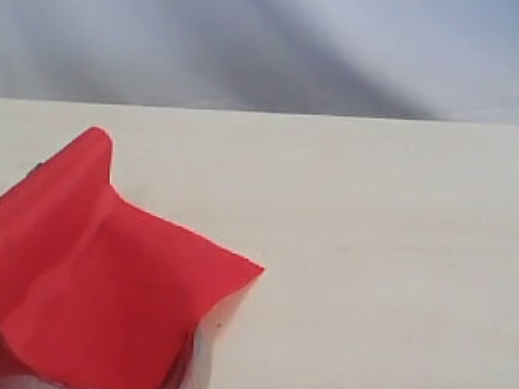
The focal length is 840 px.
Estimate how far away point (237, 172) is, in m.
0.60
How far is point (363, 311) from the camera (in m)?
0.46
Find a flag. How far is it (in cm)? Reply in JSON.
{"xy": [84, 259], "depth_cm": 47.2}
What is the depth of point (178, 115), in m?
0.68
